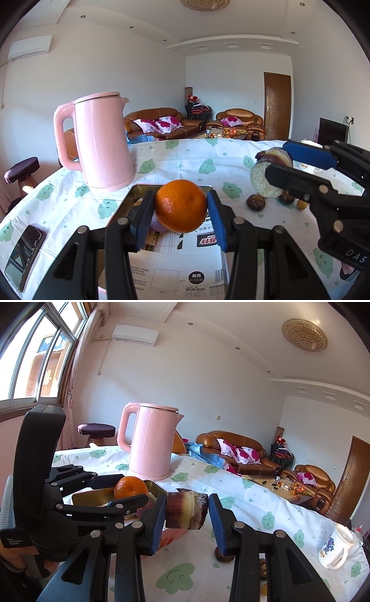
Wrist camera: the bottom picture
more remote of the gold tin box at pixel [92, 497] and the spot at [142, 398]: spot at [142, 398]
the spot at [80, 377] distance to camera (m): 1.57
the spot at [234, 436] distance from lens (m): 2.97
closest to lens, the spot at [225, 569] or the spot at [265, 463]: spot at [225, 569]
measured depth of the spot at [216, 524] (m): 0.09
